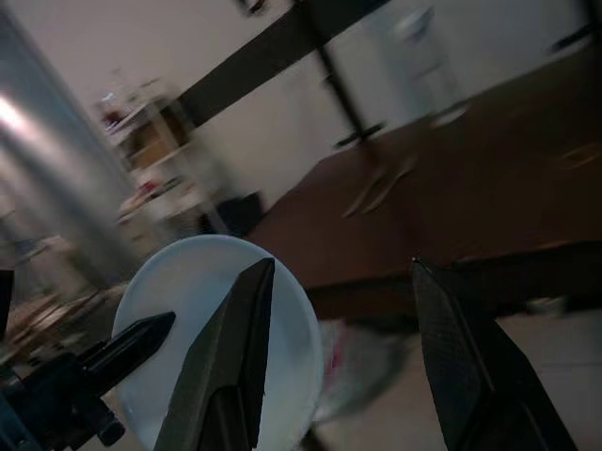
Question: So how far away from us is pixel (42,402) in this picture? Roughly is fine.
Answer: 9 in

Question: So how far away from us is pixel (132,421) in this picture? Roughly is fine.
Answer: 10 in

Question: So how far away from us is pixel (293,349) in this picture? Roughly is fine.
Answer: 9 in

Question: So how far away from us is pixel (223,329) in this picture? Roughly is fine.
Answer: 3 in

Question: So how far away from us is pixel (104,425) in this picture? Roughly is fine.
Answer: 9 in

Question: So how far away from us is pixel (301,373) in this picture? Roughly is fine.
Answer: 8 in

